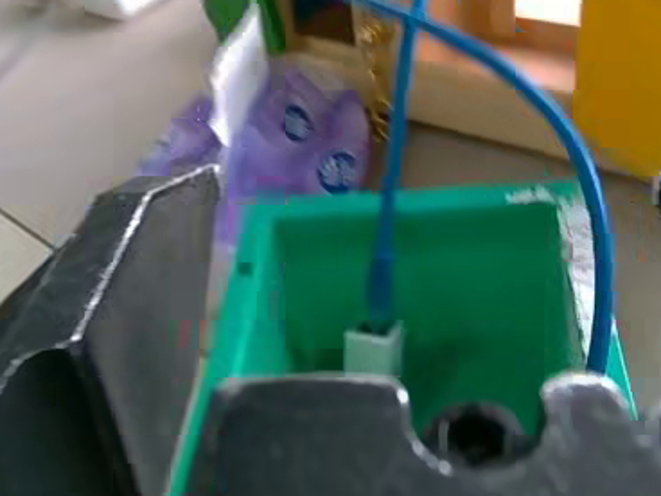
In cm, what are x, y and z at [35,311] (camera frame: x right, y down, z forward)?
(-2.6, 0.5, 6.5)

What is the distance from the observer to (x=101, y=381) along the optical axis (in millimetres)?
65

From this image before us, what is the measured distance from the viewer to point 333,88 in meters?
0.399

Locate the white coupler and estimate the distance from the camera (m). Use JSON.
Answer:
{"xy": [374, 349], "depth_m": 0.228}

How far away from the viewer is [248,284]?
0.764 feet

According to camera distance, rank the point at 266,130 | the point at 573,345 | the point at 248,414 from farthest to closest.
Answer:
the point at 266,130
the point at 573,345
the point at 248,414

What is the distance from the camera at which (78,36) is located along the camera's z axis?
0.553 m

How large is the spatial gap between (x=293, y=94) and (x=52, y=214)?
5.73 inches

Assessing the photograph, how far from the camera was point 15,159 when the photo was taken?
17.33 inches

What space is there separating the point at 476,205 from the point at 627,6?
0.113m

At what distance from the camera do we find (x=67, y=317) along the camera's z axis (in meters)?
0.064

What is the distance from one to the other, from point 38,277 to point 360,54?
0.337 m

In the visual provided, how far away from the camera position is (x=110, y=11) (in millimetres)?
570

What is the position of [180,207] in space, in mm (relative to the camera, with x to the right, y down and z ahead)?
(-18, -5, 89)

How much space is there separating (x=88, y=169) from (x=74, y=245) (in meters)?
0.364

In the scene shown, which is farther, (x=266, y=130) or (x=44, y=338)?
(x=266, y=130)

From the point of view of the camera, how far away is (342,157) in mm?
362

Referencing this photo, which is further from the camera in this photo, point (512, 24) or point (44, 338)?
point (512, 24)
